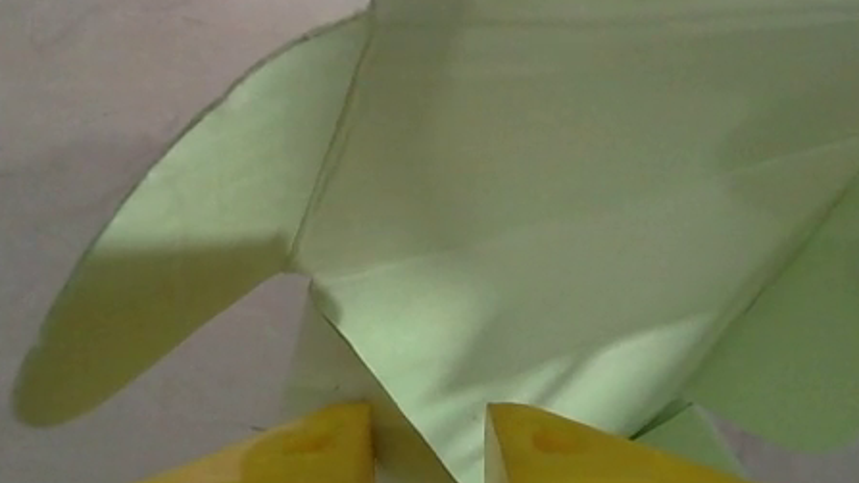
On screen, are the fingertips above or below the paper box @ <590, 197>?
Below.

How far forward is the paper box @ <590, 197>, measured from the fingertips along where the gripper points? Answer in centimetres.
~3.1 cm.

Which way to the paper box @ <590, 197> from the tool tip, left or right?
Right.

